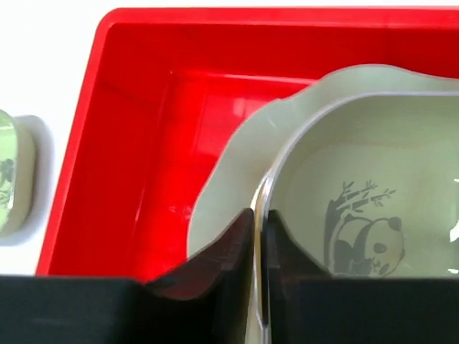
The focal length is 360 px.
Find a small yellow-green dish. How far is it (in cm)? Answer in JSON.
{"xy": [3, 142], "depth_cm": 39.5}
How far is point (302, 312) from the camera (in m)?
0.033
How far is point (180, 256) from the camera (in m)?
0.305
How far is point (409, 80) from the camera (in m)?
0.200
